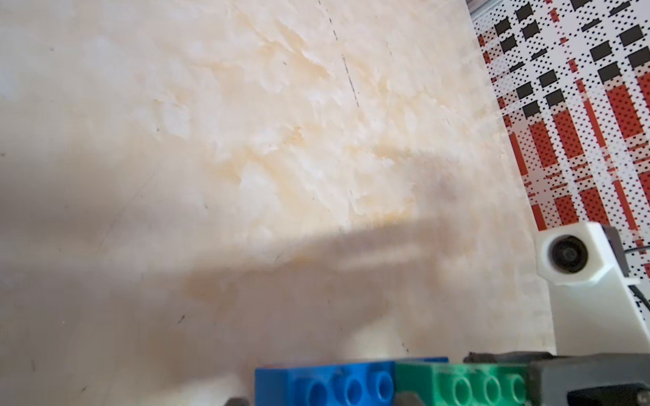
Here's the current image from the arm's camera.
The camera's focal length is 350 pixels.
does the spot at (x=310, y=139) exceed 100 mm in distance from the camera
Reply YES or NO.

YES

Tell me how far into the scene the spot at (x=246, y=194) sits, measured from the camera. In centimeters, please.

It's 18.4 cm away.

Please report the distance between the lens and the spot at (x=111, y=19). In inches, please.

6.4 in.

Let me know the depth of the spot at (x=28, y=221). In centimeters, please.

I'd say 12.0 cm.

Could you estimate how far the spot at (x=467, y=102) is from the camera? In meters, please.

Around 0.445 m.

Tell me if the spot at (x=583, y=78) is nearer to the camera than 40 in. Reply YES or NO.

YES

